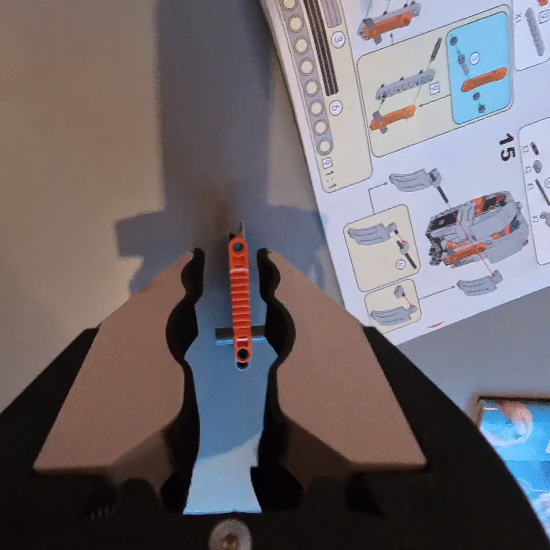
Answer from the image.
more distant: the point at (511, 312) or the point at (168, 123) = the point at (511, 312)
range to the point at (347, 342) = 3.6 inches
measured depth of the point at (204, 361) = 7.3 inches
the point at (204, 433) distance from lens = 7.6 inches
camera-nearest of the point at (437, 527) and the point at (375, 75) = the point at (437, 527)
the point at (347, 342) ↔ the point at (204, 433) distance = 5.3 inches
